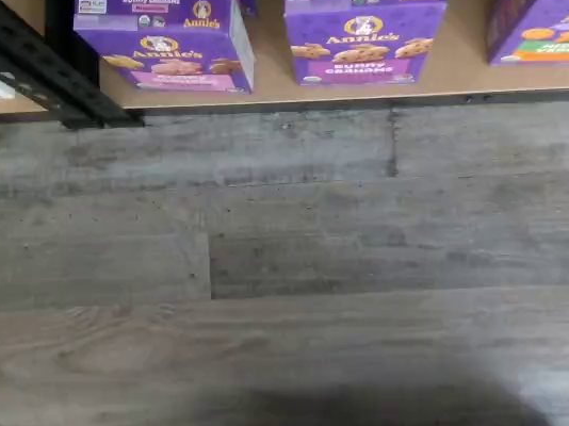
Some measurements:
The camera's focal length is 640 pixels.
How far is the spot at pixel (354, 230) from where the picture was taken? approximately 798 millimetres
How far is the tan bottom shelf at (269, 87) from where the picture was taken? approximately 759 millimetres
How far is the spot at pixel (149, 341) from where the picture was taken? approximately 802 millimetres
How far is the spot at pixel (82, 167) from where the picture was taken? approximately 838 millimetres
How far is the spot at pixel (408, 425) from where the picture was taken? approximately 762 millimetres
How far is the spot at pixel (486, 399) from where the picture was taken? approximately 759 millimetres
